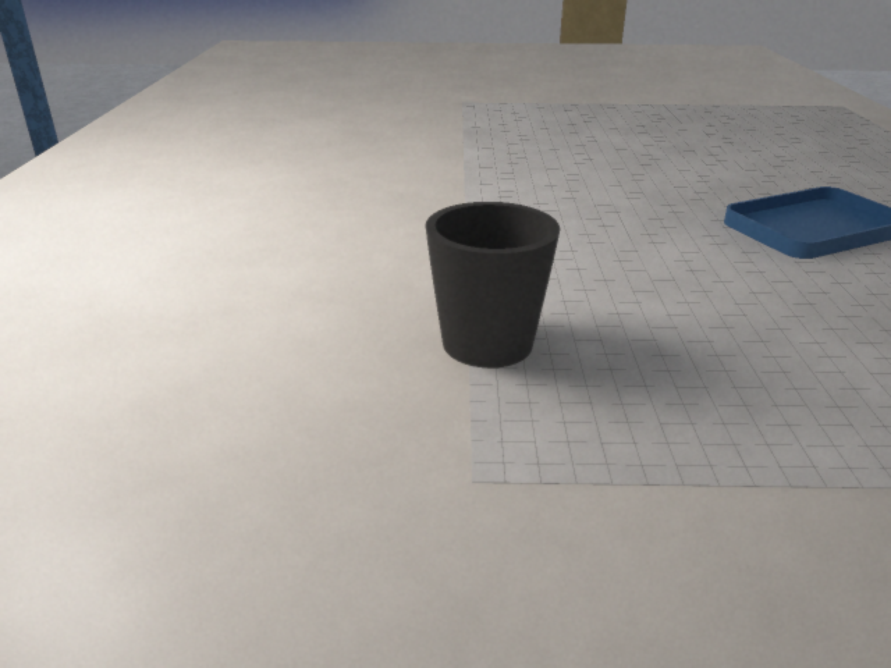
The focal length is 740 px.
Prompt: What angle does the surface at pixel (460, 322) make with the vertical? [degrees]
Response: 8

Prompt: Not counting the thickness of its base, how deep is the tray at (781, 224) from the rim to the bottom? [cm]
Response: 0.9

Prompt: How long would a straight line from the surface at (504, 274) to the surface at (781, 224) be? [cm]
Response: 27.6

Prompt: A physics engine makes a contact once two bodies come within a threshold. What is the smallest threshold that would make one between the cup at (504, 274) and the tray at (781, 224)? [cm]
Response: 19.4

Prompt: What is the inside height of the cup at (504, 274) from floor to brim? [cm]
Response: 6.0

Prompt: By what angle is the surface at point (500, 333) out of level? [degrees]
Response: 82

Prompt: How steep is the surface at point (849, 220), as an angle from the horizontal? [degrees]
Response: 0

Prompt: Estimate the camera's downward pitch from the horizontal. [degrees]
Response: 31

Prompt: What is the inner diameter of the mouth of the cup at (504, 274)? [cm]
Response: 5.2

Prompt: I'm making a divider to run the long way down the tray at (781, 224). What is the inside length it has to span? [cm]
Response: 10.2

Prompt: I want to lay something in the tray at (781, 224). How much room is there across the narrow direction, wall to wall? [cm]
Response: 6.8

